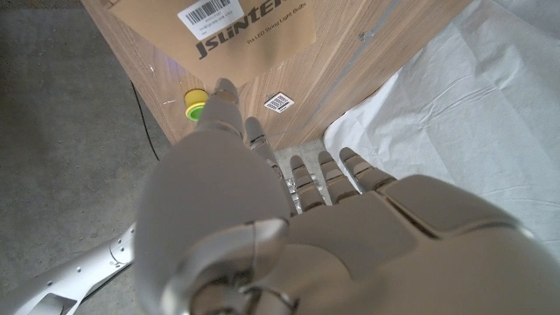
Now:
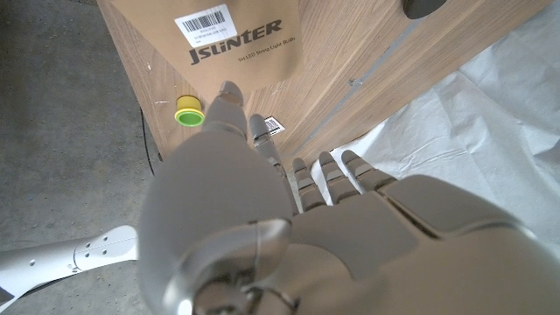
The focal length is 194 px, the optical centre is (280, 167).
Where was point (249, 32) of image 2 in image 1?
[257, 9]
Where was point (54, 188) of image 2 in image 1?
[88, 202]
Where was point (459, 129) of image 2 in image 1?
[486, 64]
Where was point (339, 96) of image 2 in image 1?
[348, 55]
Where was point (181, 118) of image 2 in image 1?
[192, 114]
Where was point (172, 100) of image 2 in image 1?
[180, 97]
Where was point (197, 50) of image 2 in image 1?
[204, 42]
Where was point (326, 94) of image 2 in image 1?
[335, 56]
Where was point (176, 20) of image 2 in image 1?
[179, 14]
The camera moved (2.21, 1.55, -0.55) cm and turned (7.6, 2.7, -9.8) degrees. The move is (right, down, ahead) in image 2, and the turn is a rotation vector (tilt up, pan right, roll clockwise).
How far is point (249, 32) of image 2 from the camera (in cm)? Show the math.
Same point in image 1: (257, 9)
Lens distortion: small, but non-square pixels can throw off triangulation
Depth ≈ 19.8 cm
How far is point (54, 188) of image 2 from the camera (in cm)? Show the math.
Same point in image 1: (88, 202)
Lens distortion: small
Without the rotation = (88, 202) rotated by (-7.6, -2.7, 9.8) degrees = (59, 195)
Disparity in y = 195 - 188 = 7 px, too small to triangulate
Depth ≈ 67.0 cm
